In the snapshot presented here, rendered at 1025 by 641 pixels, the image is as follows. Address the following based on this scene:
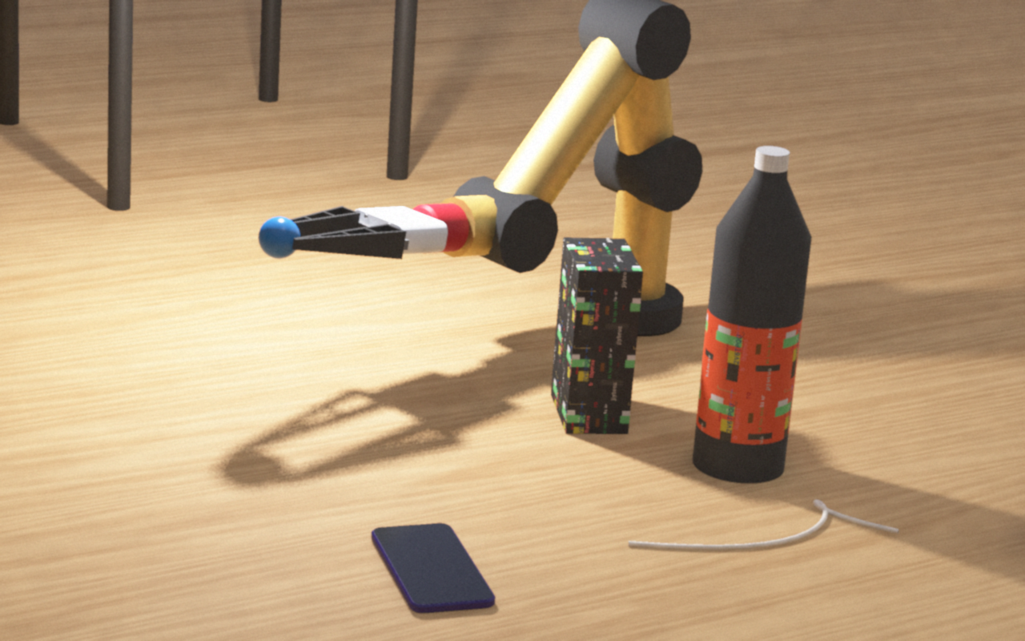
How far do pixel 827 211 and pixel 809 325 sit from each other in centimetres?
43.0

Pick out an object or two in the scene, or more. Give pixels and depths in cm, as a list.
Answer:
- bottle (753, 328): 218.5 cm

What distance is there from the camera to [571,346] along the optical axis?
2295mm

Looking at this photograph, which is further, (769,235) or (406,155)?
(406,155)

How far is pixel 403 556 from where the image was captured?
2028 mm

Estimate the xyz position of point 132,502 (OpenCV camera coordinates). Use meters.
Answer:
(-0.335, 0.161, 2.109)

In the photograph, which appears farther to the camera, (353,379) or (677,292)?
(677,292)

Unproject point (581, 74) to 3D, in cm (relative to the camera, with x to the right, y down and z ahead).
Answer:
(7.1, -25.3, 246.4)

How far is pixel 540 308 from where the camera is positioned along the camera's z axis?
8.673 ft

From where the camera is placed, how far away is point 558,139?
245.3 centimetres

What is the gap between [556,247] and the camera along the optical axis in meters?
2.843

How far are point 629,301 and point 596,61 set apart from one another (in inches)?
12.18

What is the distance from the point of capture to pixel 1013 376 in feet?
8.364

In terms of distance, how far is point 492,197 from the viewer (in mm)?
2450

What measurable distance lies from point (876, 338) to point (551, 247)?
1.321 feet

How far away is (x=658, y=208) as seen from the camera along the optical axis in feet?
8.317

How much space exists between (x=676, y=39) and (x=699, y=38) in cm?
142.5

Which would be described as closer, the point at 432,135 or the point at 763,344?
the point at 763,344
